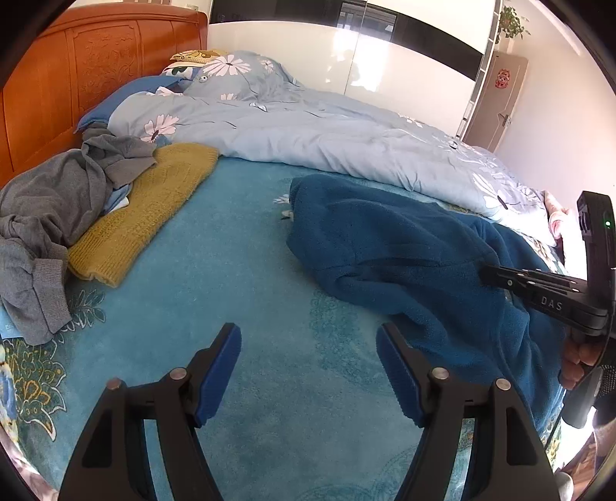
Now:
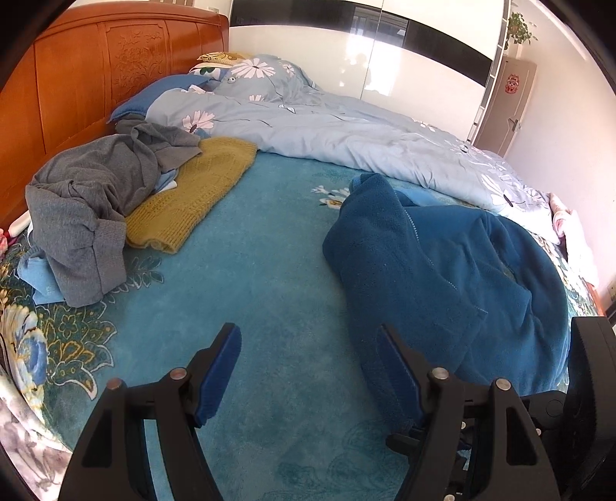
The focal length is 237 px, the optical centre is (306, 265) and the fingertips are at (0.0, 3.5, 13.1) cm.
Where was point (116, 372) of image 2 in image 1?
[69, 418]
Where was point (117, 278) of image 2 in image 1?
[62, 318]
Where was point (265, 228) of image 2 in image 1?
[213, 252]
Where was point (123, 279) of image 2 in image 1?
[68, 318]
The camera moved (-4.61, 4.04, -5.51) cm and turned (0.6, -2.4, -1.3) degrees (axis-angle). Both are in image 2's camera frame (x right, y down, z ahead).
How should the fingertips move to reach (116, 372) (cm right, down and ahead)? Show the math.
In image 1: (69, 418)
Lens distortion: too large to triangulate
Depth ≈ 16.8 cm
Right of the camera ≈ -19.8 cm
Down from the camera ≈ 11.1 cm
From the fingertips = (right, down, depth) - fingertips = (-19.8, 11.1, 16.8) - (0.0, 3.5, 13.1) = (-19.8, 7.6, 3.7) cm
Between the fingers? no
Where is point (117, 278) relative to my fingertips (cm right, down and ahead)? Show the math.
In image 1: (62, 318)
Lens distortion: too large to triangulate
Depth ≈ 22.2 cm
Right of the camera ≈ -23.3 cm
Down from the camera ≈ 1.6 cm
From the fingertips = (right, down, depth) - fingertips = (-23.3, 1.6, 22.2) - (0.0, 3.5, 13.1) = (-23.3, -1.9, 9.1) cm
Between the fingers? no
